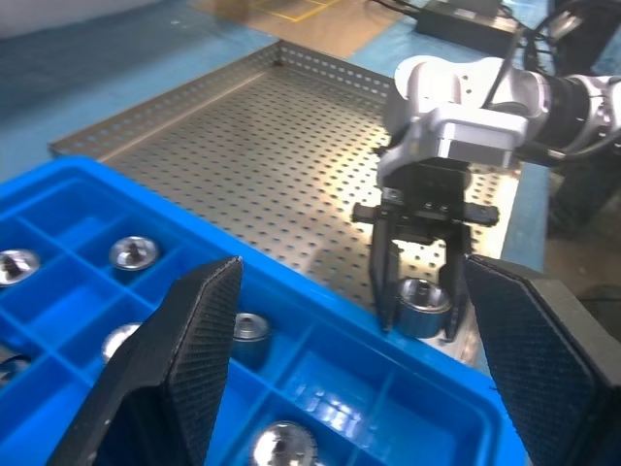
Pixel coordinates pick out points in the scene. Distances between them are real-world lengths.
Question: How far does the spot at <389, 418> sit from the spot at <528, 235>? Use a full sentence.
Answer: The vector from the spot at <528, 235> to the spot at <389, 418> has a length of 11.0 inches.

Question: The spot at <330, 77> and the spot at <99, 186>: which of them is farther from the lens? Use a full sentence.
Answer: As for the spot at <330, 77> and the spot at <99, 186>, the farther away is the spot at <330, 77>.

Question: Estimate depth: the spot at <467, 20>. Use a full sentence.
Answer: The z-distance from the camera to the spot at <467, 20> is 32.3 inches.

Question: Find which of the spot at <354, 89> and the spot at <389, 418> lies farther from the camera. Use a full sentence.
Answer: Of the spot at <354, 89> and the spot at <389, 418>, the more distant from the viewpoint is the spot at <354, 89>.

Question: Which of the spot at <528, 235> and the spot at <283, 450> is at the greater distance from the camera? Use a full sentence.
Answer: Of the spot at <528, 235> and the spot at <283, 450>, the one sitting further away is the spot at <528, 235>.

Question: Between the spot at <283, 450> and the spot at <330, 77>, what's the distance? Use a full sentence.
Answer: The spot at <283, 450> and the spot at <330, 77> sit about 22.3 inches from each other.

